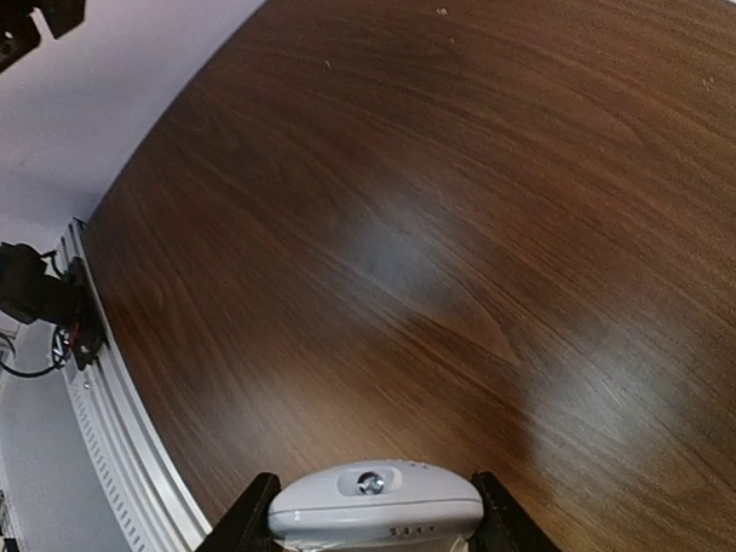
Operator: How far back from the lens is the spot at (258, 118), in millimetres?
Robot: approx. 439mm
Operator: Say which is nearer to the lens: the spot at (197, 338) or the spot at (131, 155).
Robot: the spot at (197, 338)
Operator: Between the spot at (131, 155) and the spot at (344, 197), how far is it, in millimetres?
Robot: approx. 446mm
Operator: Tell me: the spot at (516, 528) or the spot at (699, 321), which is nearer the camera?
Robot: the spot at (516, 528)
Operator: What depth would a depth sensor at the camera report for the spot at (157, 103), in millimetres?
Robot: approx. 574mm
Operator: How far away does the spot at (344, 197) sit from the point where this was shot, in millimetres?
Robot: approx. 342mm
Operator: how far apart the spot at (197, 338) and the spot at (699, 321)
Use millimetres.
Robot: approx. 405mm
